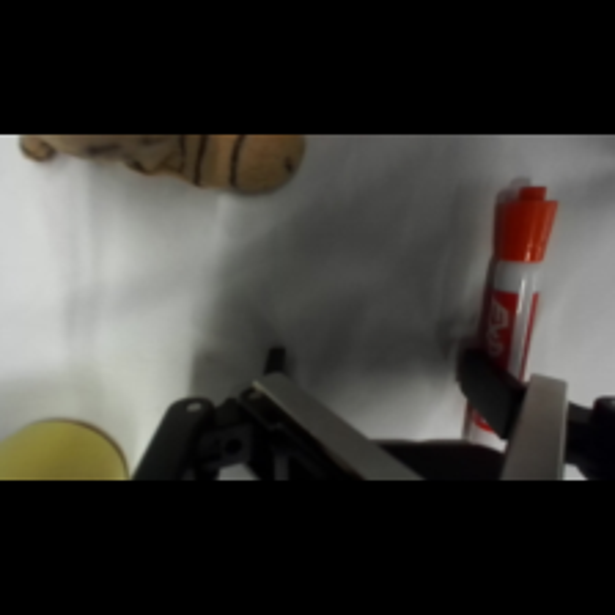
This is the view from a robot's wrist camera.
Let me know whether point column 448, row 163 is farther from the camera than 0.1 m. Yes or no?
yes
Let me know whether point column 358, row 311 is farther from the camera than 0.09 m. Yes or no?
yes
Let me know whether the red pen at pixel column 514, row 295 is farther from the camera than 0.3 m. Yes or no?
no
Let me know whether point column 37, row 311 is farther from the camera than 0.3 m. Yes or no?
no
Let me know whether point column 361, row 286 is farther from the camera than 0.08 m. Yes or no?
yes
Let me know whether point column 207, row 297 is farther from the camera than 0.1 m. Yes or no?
yes
